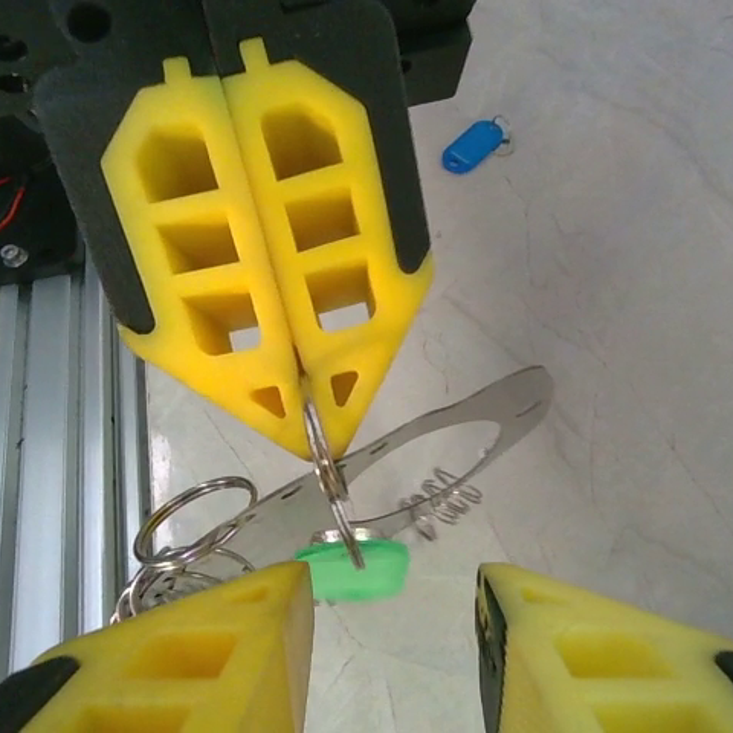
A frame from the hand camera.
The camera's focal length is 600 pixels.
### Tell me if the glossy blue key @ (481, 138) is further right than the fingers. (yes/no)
yes

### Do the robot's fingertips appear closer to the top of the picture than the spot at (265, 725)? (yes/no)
yes

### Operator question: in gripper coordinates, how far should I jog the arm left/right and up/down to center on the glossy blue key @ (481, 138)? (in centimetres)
right: 5.8 and up: 3.6

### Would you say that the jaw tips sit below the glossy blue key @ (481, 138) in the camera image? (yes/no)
yes

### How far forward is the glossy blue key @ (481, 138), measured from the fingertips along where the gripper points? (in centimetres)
34.1

